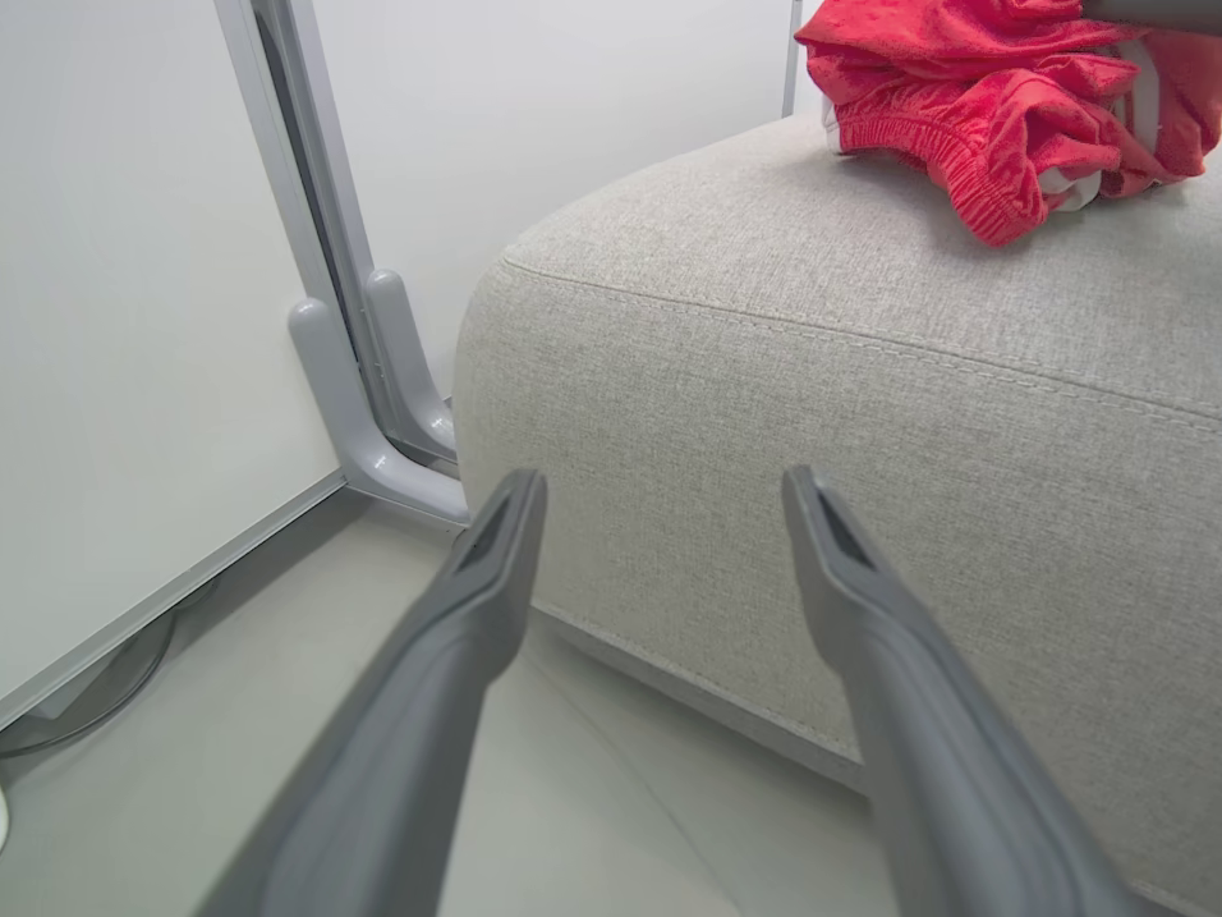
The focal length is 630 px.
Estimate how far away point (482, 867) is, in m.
0.388
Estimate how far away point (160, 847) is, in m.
0.389
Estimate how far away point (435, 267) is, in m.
0.639
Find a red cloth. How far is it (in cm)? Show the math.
Pixel: (973, 83)
Edges: (839, 122), (1220, 122)
Span in pixels = 1220 - 839 = 381 px
Actual span ≈ 17.3 cm
Distance from the camera = focal length * actual span / span in pixels = 630 * 17.3 / 381 = 28.6 cm
